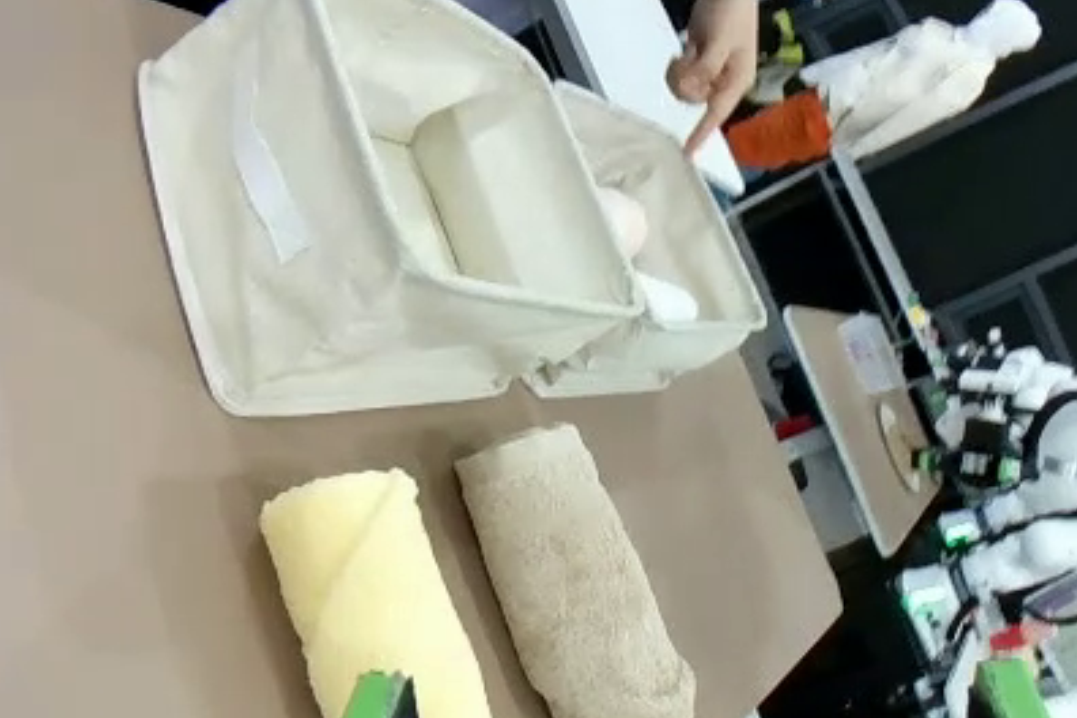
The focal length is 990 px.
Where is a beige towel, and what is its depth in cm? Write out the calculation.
Position in the image: (596, 651)
Edges: (511, 628), (640, 569)
Size in the image = sqrt((640 - 511)**2 + (628 - 569)**2) = 142 px
True size ~ 8.5 cm
Distance = focal length * true size / size in the image = 990 * 8.5 / 142 = 59.3 cm
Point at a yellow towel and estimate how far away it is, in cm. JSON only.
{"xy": [363, 583], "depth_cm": 41.5}
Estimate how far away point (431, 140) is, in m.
0.692
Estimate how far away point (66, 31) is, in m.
0.430
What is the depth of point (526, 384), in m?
0.743
